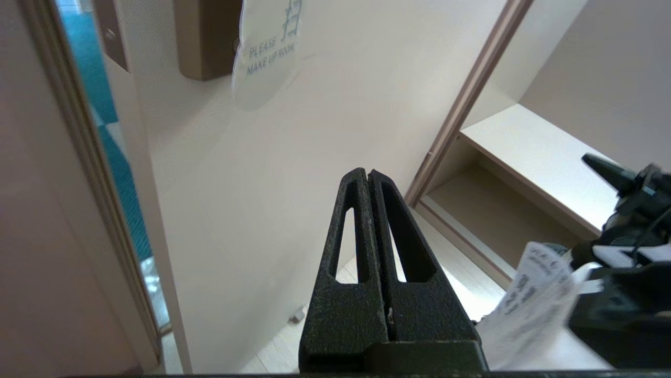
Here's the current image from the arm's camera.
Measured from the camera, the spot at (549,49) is 44.7 inches away.
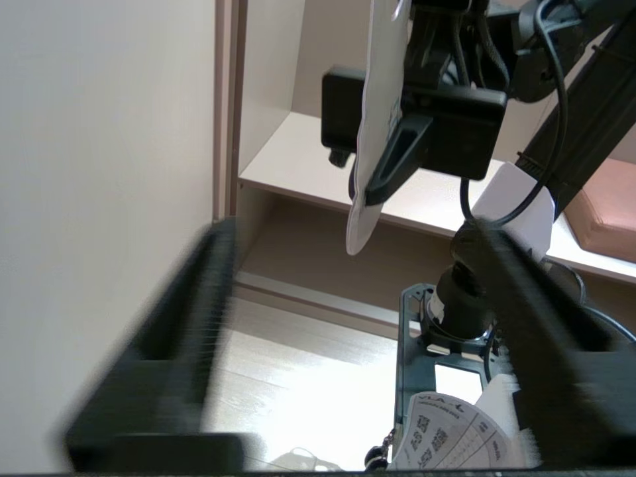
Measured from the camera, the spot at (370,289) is 53.0 inches away.
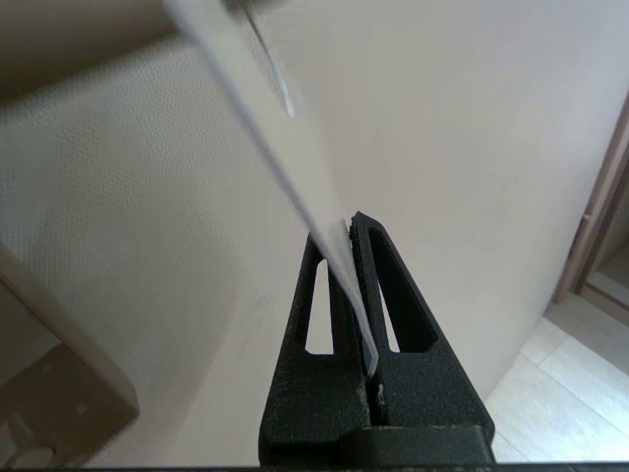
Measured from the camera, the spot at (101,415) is 6.5 inches away.
